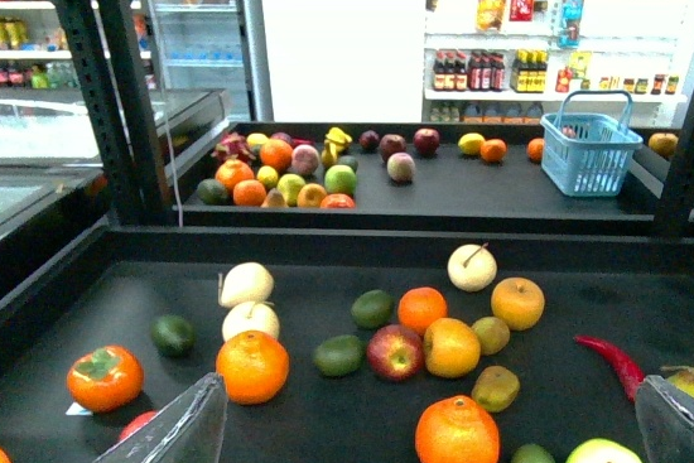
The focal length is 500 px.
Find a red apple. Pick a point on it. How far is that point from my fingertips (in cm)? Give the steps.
Where the fingertips would meet: pixel (425, 394), depth ≈ 10.0 cm
Red apple: pixel (395, 357), depth ≈ 68.7 cm
Ahead = object depth - fingertip depth = 68.7 - 10.0 = 58.7 cm
Right of the fingertips ≈ 0.5 cm
Down from the fingertips ≈ 8.2 cm
Straight-line distance = √(ahead² + right² + down²) = √(58.7² + 0.5² + 8.2²) = 59.3 cm
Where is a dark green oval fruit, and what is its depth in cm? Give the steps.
Pixel: (340, 356)
Edge pixels: (315, 362), (365, 349)
Span in the image = √((365 - 315)² + (362 - 349)²) = 52 px
Physical span ≈ 7.4 cm
Depth = focal length × physical span / span in the image = 500 × 7.4 / 52 = 71.2 cm
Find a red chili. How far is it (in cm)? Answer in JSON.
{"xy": [631, 375], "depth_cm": 68.8}
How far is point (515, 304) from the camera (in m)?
0.793
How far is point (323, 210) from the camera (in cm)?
106.4
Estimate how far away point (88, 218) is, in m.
1.026
